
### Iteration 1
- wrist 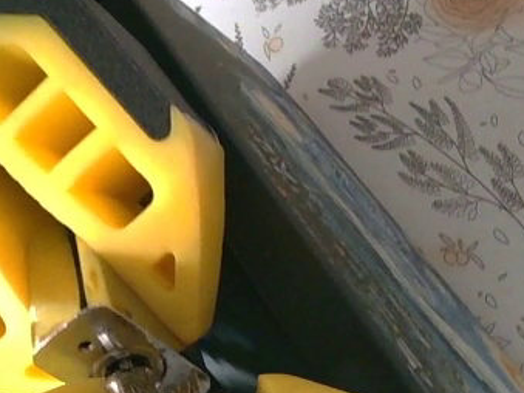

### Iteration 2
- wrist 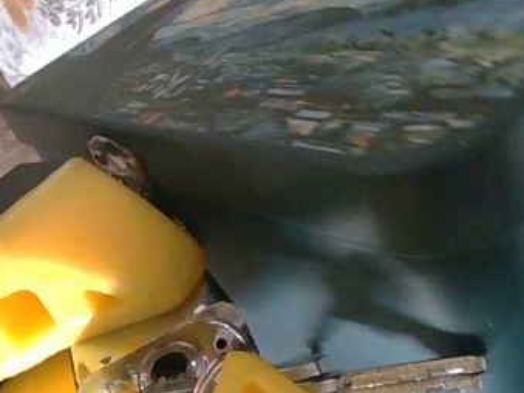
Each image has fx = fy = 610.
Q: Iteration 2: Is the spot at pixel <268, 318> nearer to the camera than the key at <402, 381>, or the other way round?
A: The key at <402, 381>
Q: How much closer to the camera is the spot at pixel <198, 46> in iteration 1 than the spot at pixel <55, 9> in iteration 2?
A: 263 mm

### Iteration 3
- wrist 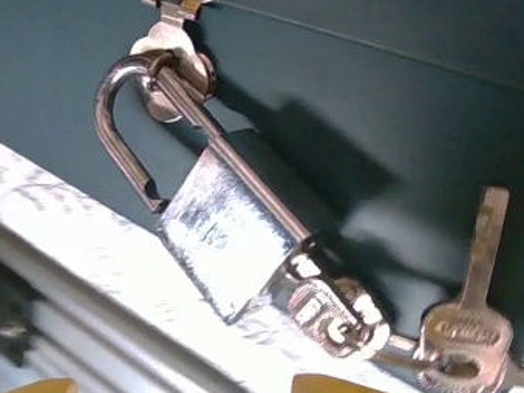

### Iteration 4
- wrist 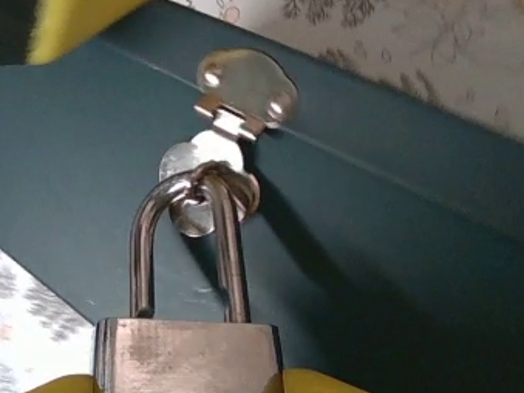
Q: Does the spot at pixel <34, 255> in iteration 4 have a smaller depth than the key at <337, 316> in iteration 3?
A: No
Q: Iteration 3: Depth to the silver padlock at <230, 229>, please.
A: 114 mm

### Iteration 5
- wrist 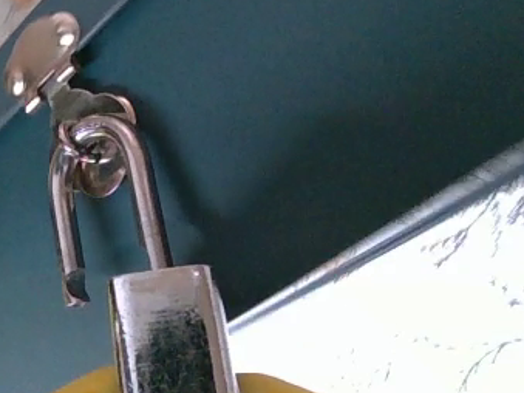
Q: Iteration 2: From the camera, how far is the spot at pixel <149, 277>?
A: 101 mm
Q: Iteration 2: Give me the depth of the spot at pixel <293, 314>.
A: 119 mm

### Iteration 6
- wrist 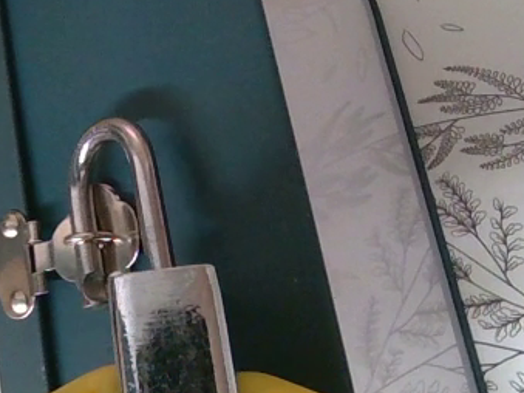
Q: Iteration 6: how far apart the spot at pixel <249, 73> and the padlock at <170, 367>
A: 52 mm
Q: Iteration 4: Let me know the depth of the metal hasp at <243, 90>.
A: 120 mm
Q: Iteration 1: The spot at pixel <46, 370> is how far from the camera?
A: 86 mm
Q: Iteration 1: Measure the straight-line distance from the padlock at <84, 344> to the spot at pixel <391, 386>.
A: 54 mm
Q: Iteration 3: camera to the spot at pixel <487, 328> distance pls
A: 109 mm
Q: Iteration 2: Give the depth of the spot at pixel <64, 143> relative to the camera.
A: 153 mm
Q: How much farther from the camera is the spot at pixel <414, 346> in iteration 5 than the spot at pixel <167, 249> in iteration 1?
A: 121 mm
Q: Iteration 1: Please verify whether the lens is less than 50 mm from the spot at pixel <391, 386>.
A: No
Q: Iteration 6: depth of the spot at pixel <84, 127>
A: 117 mm
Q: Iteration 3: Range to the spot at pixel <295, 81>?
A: 118 mm
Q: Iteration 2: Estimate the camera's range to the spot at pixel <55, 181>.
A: 111 mm
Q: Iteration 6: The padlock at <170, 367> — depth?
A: 73 mm
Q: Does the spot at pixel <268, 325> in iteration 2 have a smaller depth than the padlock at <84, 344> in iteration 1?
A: No
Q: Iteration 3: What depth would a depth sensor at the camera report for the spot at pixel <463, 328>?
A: 110 mm
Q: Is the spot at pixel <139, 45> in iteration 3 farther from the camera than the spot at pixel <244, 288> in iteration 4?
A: Yes
